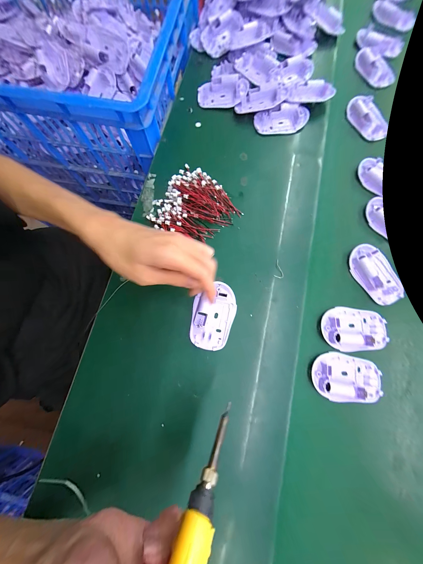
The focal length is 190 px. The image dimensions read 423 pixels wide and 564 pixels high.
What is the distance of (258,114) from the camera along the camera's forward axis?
1.141 ft

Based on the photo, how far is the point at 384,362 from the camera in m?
0.270

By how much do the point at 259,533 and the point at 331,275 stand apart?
33.9 centimetres

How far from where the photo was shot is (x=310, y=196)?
31.7 centimetres

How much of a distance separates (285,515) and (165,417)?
8.62 inches

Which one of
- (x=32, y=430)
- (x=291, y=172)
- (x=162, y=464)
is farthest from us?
(x=32, y=430)

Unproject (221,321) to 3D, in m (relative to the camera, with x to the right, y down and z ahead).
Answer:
(0.014, 0.059, 0.279)

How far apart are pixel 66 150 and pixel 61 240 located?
0.831 feet

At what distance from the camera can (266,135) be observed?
13.77 inches

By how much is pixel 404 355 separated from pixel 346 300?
0.360 ft

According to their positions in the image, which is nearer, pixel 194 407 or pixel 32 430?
pixel 194 407

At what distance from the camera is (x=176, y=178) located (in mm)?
317

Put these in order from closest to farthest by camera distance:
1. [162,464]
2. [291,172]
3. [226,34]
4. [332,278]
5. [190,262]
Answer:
1. [190,262]
2. [162,464]
3. [332,278]
4. [291,172]
5. [226,34]

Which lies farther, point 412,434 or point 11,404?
point 11,404

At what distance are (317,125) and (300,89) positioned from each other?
67 millimetres

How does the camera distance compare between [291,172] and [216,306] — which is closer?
[216,306]

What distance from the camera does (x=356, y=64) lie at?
381mm

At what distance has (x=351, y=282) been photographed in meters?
0.296

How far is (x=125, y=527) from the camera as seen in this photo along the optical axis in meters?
0.176

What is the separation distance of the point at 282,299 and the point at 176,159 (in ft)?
1.180

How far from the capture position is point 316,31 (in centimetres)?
37.7

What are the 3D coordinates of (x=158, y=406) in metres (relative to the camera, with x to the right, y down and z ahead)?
(-0.074, 0.173, 0.263)

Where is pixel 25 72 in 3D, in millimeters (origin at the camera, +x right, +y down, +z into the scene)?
(-386, -435, 390)
